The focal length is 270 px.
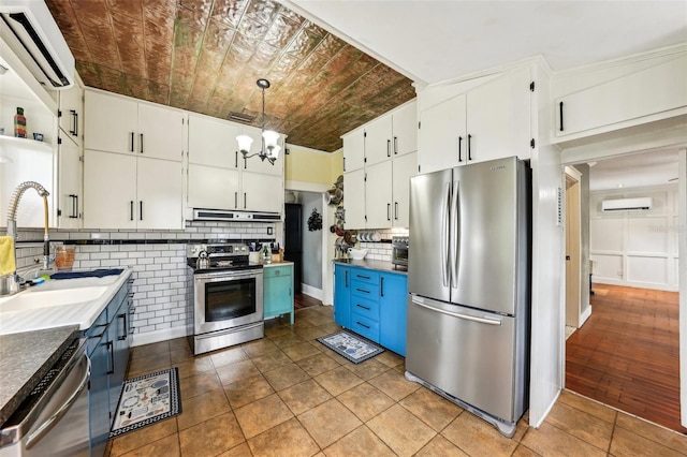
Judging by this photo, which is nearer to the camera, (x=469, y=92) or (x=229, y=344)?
(x=469, y=92)

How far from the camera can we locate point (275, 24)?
1924 mm

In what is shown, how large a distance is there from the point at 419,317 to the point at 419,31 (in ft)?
7.01

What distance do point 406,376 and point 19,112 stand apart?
3.53 metres

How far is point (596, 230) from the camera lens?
7359 mm

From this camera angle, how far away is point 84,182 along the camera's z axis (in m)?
2.73

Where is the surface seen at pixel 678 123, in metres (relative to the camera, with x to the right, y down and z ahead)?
(2.11, -0.66, 1.71)

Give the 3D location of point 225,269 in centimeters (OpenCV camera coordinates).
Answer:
(-133, 47, 308)

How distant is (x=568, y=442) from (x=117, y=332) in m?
3.18

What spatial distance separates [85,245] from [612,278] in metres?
10.7

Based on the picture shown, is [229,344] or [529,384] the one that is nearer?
[529,384]

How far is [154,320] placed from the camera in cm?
329

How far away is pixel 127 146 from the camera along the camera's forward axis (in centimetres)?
293

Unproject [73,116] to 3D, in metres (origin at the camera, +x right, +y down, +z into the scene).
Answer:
(-2.44, -1.01, 2.45)

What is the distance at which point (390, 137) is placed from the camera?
3.38 m

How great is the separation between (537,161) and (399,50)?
1.25m

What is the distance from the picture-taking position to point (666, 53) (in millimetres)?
1635

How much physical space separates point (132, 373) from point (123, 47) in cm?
284

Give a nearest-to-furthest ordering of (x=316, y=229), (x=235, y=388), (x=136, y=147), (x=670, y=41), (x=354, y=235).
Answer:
(x=670, y=41)
(x=235, y=388)
(x=136, y=147)
(x=354, y=235)
(x=316, y=229)

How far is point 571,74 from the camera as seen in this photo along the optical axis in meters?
1.98

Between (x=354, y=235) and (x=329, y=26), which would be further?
(x=354, y=235)

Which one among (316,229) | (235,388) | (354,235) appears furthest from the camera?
(316,229)

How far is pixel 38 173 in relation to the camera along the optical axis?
1940 mm
